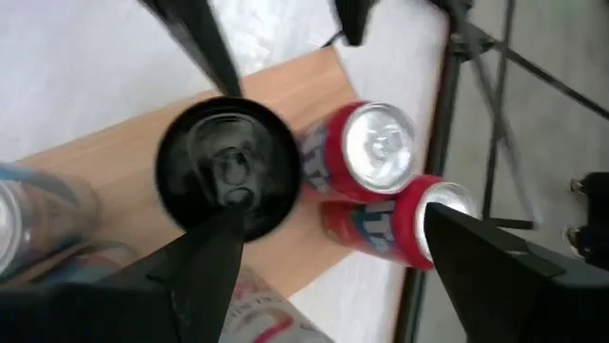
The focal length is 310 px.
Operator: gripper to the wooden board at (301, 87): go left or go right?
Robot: left
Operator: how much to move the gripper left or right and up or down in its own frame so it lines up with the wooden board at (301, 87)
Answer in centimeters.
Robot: 1.4 cm to the left; 2.8 cm up
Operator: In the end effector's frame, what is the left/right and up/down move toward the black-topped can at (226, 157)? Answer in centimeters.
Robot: 3.9 cm to the left; 2.0 cm up
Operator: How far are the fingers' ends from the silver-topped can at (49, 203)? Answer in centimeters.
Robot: 12.1 cm
